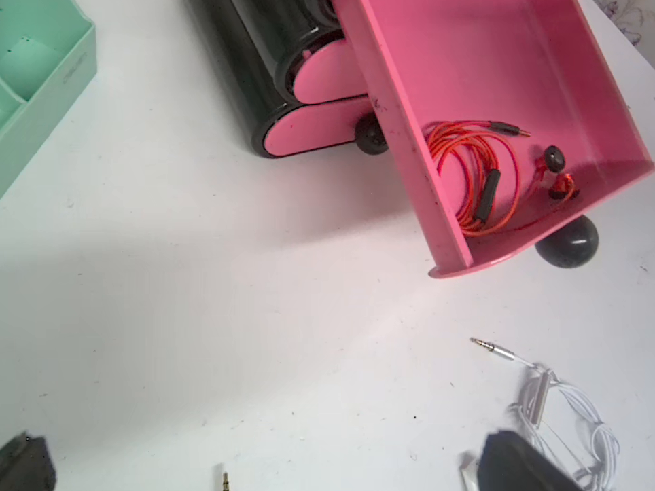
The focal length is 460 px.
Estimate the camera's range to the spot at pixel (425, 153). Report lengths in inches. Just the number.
9
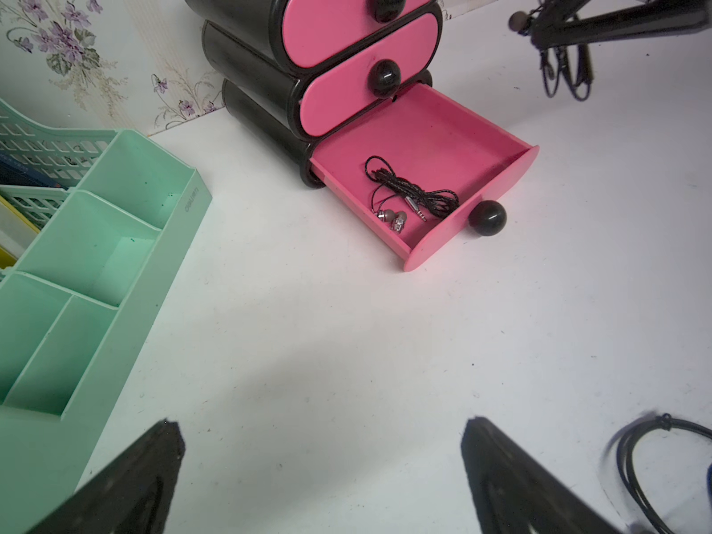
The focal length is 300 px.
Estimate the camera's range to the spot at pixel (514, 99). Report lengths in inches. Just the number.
16
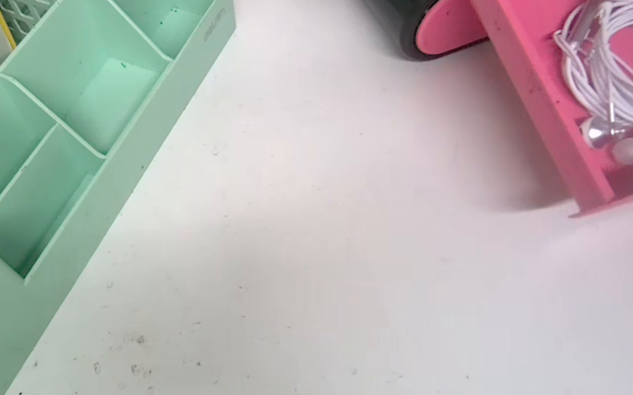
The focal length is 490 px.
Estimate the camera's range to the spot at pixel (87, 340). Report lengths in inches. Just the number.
10
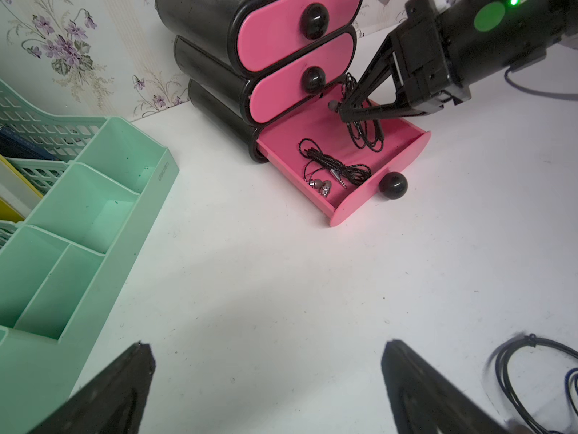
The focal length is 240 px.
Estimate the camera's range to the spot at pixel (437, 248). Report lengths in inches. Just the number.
11
